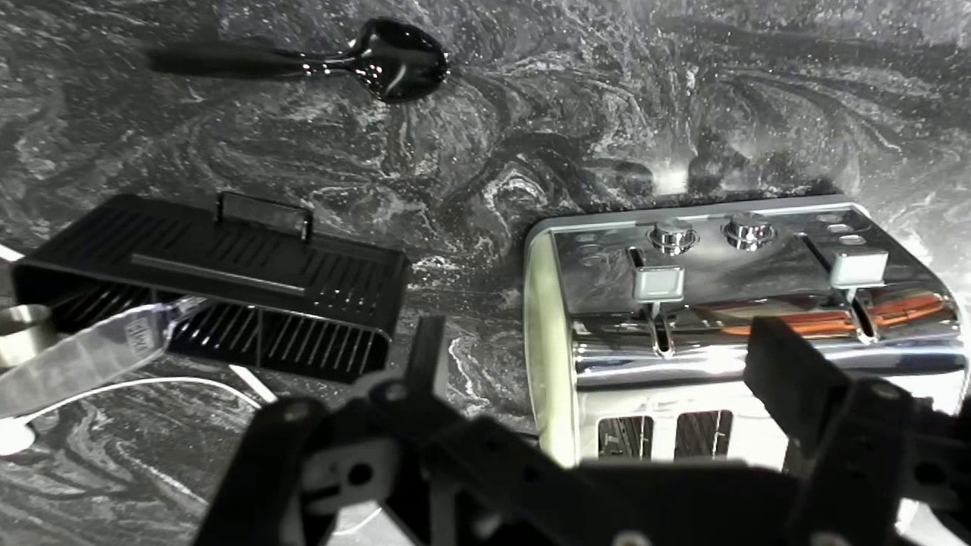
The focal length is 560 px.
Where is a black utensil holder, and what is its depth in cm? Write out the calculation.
Location: (228, 266)
Edges: (44, 243), (400, 310)
Apparent span = √((400 − 44)² + (310 − 243)²) = 362 px
True span ≈ 25.0 cm
Depth = focal length × true span / apparent span = 560 × 25.0 / 362 = 38.7 cm
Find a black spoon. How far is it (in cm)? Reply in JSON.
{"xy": [394, 64], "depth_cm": 37.8}
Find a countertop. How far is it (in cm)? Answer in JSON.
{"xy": [470, 182], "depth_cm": 45.6}
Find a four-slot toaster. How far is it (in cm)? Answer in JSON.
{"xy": [728, 296], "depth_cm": 36.7}
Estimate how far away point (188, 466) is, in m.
0.631
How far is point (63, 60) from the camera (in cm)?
40.7
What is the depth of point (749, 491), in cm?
8.9
